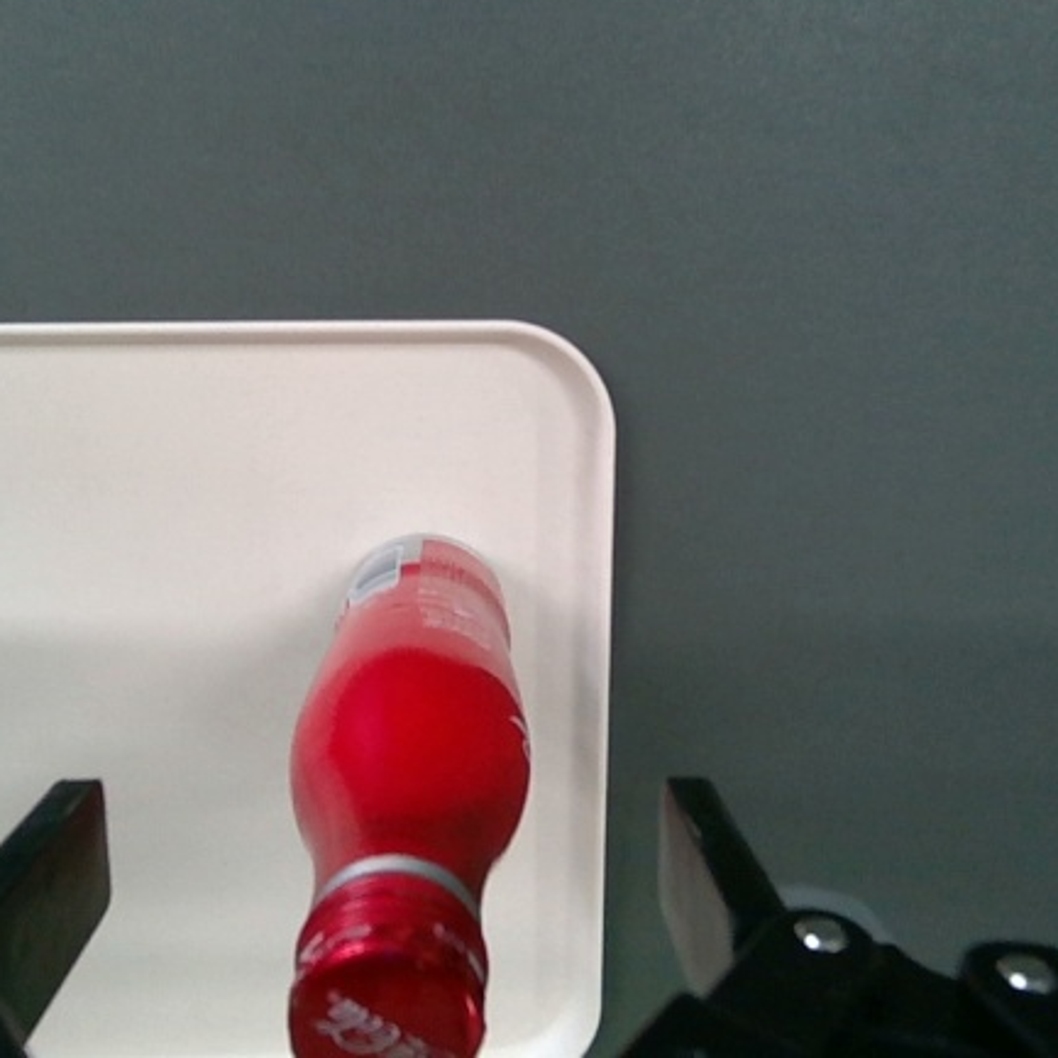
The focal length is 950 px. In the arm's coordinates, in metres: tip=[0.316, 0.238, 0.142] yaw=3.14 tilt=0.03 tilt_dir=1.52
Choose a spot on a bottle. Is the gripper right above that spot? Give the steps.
Bottle: pixel (409, 741)
Going straight down, the gripper lands at: (382, 740)
Offset right in the image ≈ 0.005 m
Offset up in the image ≈ -0.001 m
Image right, in the arm's axes = (cos(yaw), sin(yaw)) = (cos(3.14), sin(3.14)) = (-1.000, 0.002)
Image up, in the arm's axes = (-sin(yaw), cos(yaw)) = (-0.002, -1.000)
Move = offset right × image right + offset up × image up = 0.005 × (-1.000, 0.002) + (-0.001) × (-0.002, -1.000) = (-0.005, 0.001) m
Target = tip + move = (0.316, 0.238) + (-0.005, 0.001) = (0.311, 0.239) m
Length of the move = √((-0.005)² + 0.001²) = 0.005 m
Lined up (within 0.02 m)? 0.005 < 0.02, so yes
